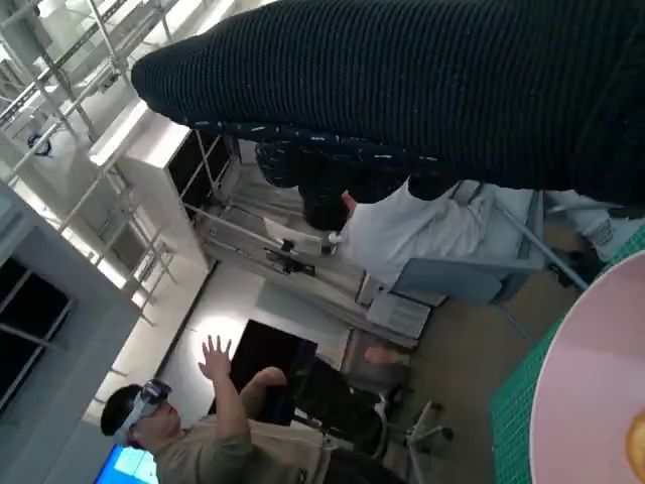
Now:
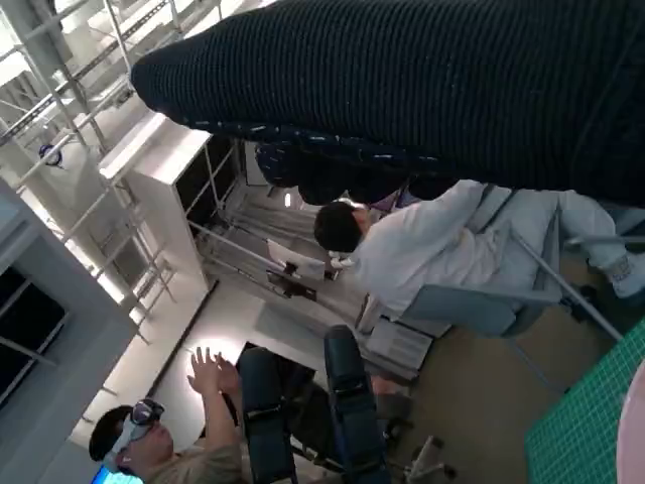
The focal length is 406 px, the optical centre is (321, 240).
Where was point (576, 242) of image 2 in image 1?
[561, 209]
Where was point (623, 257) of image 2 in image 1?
[606, 222]
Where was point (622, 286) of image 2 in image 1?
[605, 251]
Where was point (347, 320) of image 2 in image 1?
[346, 293]
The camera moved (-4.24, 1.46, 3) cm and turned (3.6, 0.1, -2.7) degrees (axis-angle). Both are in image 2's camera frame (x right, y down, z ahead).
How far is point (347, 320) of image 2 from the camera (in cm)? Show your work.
Same point in image 1: (346, 293)
Lens distortion: small
Corrected for the turn = (346, 293) rotated by (-3.6, -0.1, 2.7) degrees = (342, 320)
Shift in x = 342 − 347 = -5 px, too small to triangulate
Depth ≈ 462.1 cm
